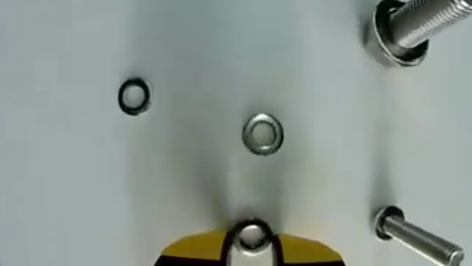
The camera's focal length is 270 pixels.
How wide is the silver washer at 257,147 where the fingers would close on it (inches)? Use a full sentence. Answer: For the silver washer at 257,147, the width is 0.7 inches.
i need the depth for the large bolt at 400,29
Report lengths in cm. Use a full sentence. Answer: The distance from the camera to the large bolt at 400,29 is 10.6 centimetres.
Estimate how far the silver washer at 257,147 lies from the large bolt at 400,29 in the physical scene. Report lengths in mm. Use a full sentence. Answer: Taking depth into account, the large bolt at 400,29 and the silver washer at 257,147 are 90 millimetres apart.
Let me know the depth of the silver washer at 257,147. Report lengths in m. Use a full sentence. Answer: The z-distance from the camera to the silver washer at 257,147 is 0.127 metres.
